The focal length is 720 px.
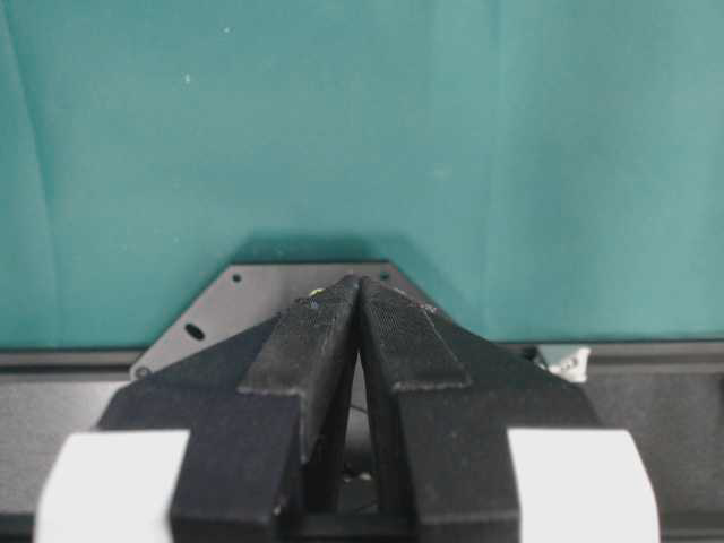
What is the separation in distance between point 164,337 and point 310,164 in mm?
128

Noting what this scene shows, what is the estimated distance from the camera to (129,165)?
38.6 cm

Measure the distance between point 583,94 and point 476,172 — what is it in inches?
2.65

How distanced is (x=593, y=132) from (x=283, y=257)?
0.180 meters

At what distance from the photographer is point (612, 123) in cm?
37.9

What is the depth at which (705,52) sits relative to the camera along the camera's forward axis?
0.367m

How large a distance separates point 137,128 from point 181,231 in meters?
0.060

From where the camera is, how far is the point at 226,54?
1.202ft

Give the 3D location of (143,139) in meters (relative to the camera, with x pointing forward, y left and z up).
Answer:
(0.381, 0.109, 0.068)

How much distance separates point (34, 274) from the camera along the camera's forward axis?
406mm

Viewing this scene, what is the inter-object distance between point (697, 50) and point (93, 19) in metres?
0.308

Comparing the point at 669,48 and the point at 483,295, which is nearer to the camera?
the point at 669,48

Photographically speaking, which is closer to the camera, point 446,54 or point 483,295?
point 446,54

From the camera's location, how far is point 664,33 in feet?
1.194

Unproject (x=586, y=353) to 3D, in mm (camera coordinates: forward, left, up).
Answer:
(417, -137, -50)

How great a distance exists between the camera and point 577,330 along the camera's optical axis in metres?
0.420

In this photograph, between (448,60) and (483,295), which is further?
(483,295)

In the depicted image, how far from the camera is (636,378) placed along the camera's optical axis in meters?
0.431

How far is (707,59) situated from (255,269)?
0.261 meters

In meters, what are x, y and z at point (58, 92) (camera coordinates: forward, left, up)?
(0.372, 0.151, 0.091)

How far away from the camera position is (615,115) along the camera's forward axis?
37.8 centimetres
